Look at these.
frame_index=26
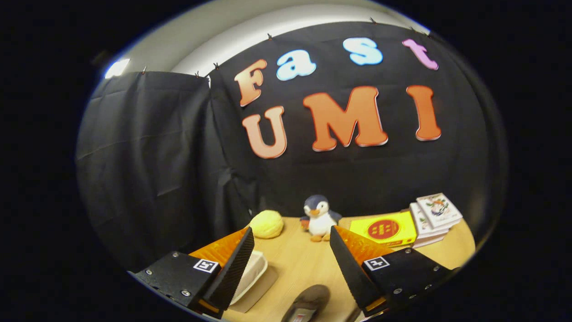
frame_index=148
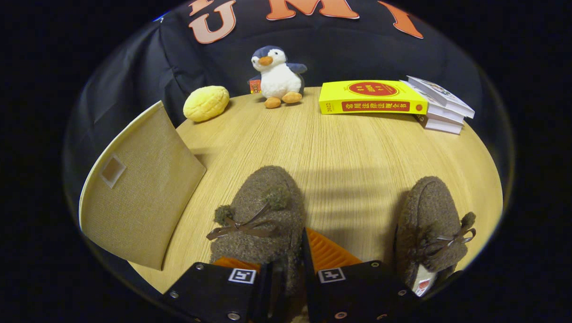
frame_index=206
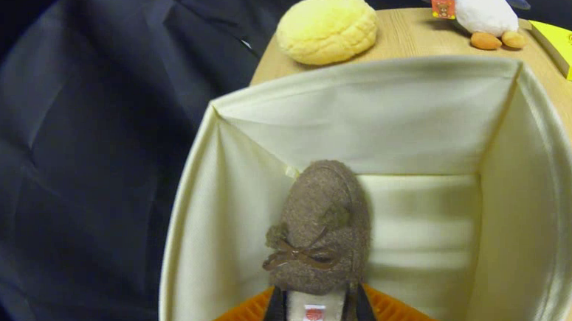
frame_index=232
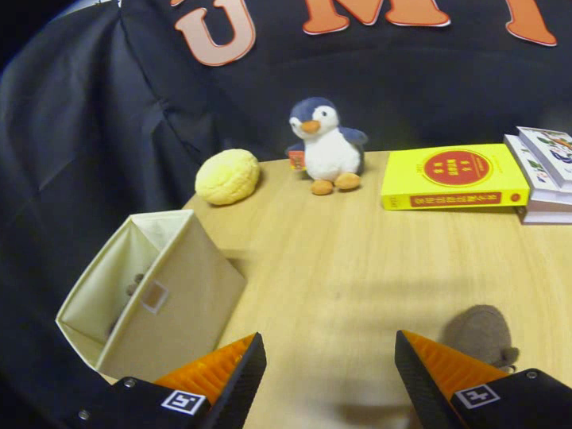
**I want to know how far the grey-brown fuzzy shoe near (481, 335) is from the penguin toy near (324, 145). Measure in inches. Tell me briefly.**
Close to 18.3 inches.

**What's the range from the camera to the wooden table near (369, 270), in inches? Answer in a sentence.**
The depth is 14.4 inches.

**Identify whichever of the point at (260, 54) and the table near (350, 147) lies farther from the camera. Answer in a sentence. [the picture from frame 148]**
It's the point at (260, 54).

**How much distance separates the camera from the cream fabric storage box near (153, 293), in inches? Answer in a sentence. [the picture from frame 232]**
That's 10.1 inches.

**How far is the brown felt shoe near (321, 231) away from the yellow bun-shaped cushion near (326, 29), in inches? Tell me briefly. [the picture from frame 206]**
About 11.9 inches apart.

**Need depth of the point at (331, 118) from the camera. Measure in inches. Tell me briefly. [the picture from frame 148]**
About 12.9 inches.

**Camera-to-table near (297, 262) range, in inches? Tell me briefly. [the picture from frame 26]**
Somewhere near 17.1 inches.

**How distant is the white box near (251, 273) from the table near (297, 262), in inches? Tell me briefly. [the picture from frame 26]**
Around 8.1 inches.

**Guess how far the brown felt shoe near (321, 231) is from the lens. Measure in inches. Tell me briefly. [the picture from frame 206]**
About 6.3 inches from the camera.

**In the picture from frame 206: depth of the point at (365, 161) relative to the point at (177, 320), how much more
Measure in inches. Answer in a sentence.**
My estimate is 4.2 inches.

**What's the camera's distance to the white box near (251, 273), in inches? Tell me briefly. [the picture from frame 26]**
11.8 inches from the camera.

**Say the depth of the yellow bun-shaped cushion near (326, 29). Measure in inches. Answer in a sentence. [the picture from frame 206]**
The yellow bun-shaped cushion near (326, 29) sits about 11.4 inches away.

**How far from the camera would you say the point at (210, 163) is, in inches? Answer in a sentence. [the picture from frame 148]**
The depth is 11.9 inches.

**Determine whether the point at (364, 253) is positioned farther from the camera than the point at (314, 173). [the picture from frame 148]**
No

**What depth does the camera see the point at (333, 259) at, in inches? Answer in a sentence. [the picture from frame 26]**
I'd say 16.0 inches.

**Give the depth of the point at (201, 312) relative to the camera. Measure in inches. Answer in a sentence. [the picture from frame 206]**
It's 5.3 inches away.

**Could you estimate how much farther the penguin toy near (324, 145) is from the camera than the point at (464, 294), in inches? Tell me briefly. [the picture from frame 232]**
About 9.5 inches.

